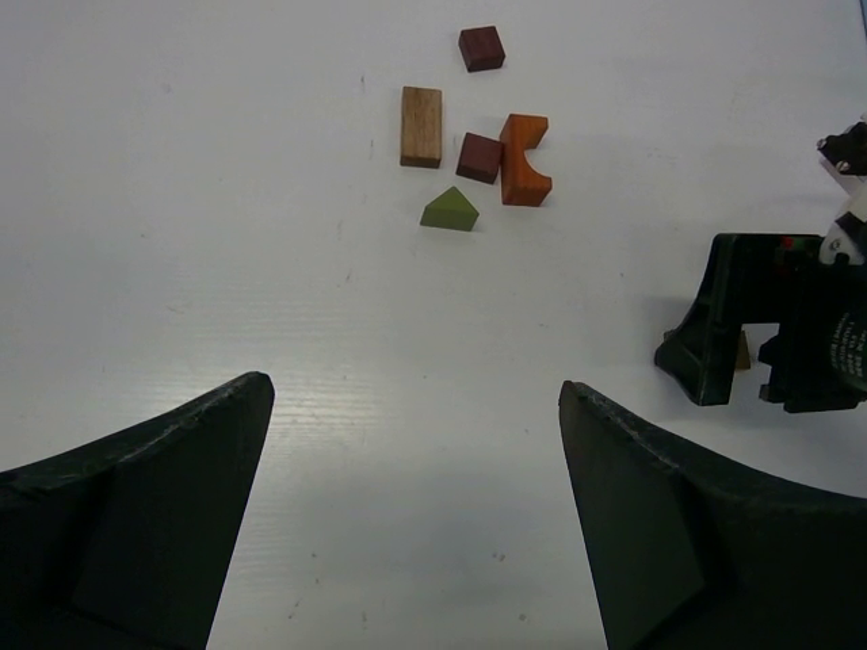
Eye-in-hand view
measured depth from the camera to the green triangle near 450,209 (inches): 14.3
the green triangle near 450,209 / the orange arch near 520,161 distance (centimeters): 6.6
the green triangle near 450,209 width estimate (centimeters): 3.5
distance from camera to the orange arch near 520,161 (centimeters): 38.1
